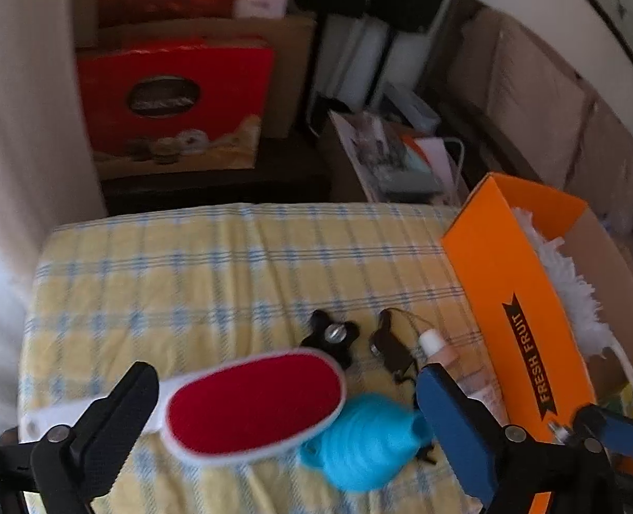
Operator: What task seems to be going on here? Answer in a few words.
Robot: Picking up items from a table
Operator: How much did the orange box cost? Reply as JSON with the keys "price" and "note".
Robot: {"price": null, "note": "The photo doesn't show what the orange box cost, so I can't tell."}
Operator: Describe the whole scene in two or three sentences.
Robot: A gripper with two dark fingers reaches over a surface covered with a yellow and blue checked cloth. On the cloth are a brush with a red pad, a bright blue ribbed item, a black knob and a few other small things, with an orange box on the right. Behind it are a red box, an open box of assorted items and brown cushioned seating.
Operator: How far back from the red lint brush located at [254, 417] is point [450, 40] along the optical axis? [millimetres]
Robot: ~654 millimeters
